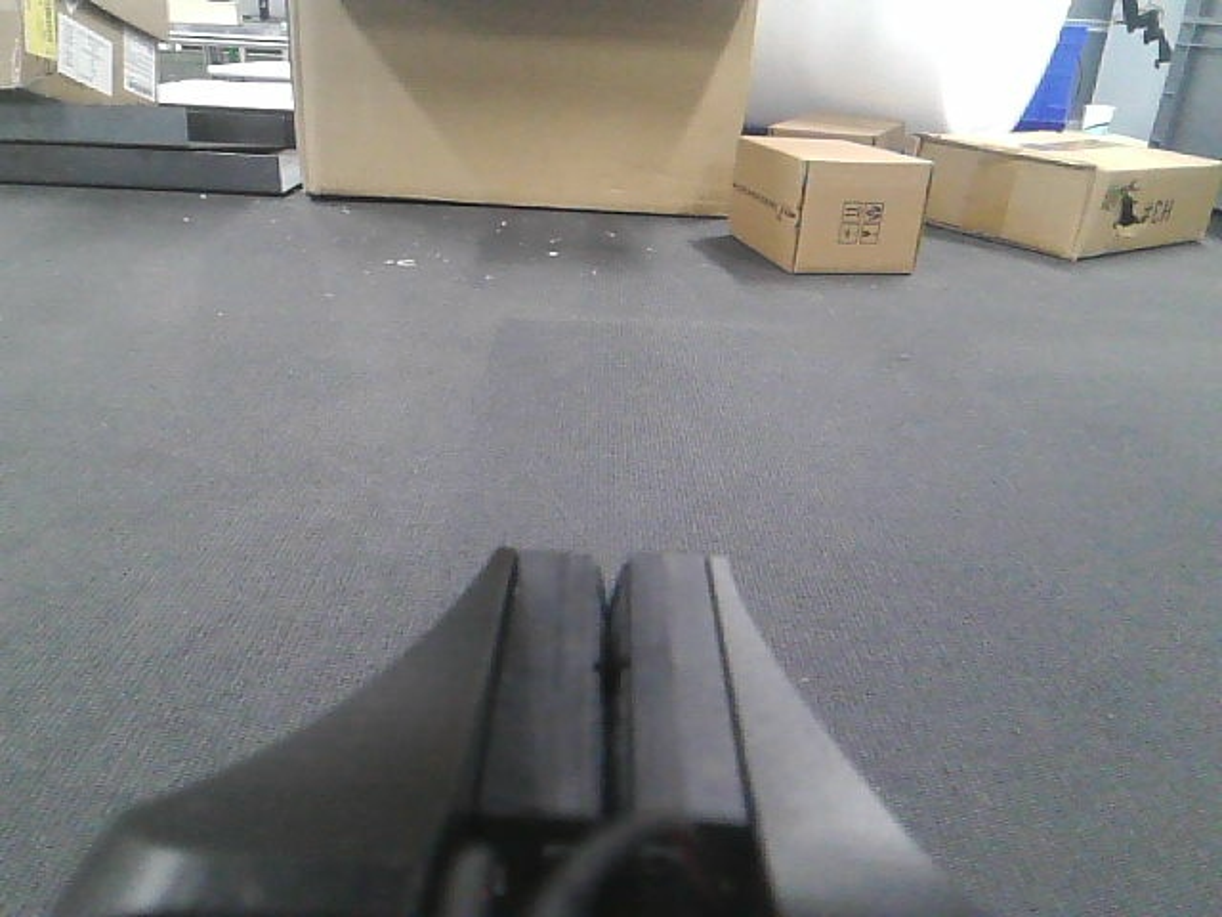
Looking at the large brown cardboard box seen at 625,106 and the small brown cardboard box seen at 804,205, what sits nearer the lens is the small brown cardboard box.
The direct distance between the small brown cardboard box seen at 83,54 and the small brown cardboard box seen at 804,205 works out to 73 cm.
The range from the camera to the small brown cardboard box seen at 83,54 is 96 cm.
